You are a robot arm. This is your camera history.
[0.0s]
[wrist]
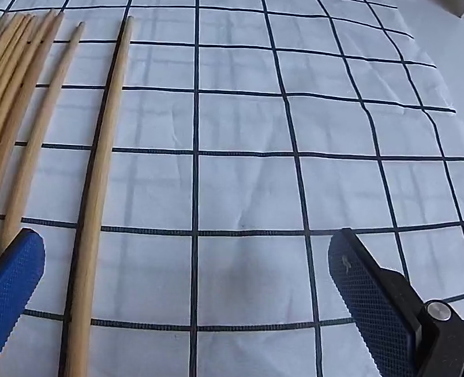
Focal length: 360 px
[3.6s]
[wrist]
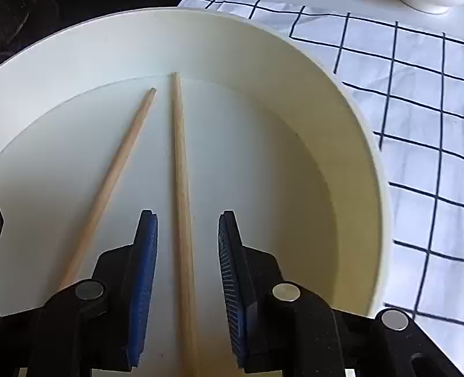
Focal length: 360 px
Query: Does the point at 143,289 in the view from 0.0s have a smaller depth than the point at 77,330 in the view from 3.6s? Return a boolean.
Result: false
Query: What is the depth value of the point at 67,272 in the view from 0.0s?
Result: 0.125 m
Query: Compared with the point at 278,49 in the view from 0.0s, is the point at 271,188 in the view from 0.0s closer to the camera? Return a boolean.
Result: true
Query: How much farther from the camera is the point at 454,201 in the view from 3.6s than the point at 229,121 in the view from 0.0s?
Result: 0.036 m
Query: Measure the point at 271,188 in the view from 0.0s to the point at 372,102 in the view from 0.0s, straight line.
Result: 0.090 m
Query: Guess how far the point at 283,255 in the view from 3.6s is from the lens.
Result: 0.183 m
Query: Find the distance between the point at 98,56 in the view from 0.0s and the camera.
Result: 0.182 m
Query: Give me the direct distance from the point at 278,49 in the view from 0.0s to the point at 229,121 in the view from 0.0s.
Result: 0.068 m
